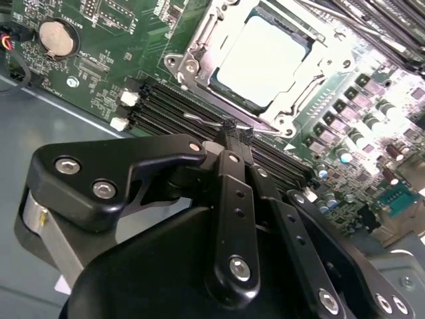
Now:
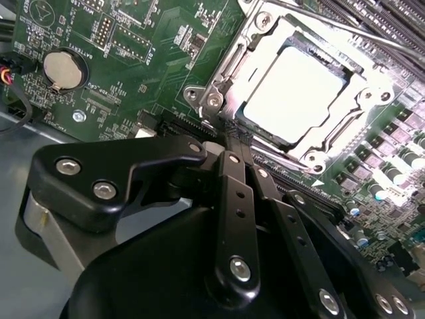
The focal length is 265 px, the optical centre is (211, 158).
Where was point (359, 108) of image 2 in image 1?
[323, 75]
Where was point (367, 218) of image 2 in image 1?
[336, 181]
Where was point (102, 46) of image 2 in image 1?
[91, 16]
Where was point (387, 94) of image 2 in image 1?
[348, 62]
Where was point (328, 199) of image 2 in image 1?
[299, 163]
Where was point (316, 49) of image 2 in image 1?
[281, 19]
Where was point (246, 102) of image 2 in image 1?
[219, 68]
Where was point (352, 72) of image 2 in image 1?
[314, 40]
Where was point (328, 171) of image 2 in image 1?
[298, 135]
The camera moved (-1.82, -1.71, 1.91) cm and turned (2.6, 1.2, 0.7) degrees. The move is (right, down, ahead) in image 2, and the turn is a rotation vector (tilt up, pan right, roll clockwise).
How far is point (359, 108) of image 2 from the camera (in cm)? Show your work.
Match in image 1: (323, 75)
Lens distortion: small
Without the rotation = (323, 75) rotated by (-2.6, -1.2, -0.7) degrees = (314, 87)
Shift in x = 314 − 359 = -45 px
Pixels from centre = 314 − 211 = 103 px
Depth = (focal length × move right − pixels from centre × move ahead) ÷ shift = (265 × (-1.82) − 103 × 1.91) ÷ (-45) = (-482.3 − 196.73) ÷ (-45) = -679.03 ÷ (-45) = 15.1 cm
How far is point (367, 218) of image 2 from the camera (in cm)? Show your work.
Match in image 1: (336, 181)
Lens distortion: small
Without the rotation = (336, 181) rotated by (-2.6, -1.2, -0.7) degrees = (330, 191)
Shift in x = 330 − 367 = -37 px
Pixels from centre = 330 − 211 = 119 px
Depth = (focal length × move right − pixels from centre × move ahead) ÷ shift = (265 × (-1.82) − 119 × 1.91) ÷ (-37) = (-482.3 − 227.29) ÷ (-37) = -709.59 ÷ (-37) = 19.2 cm
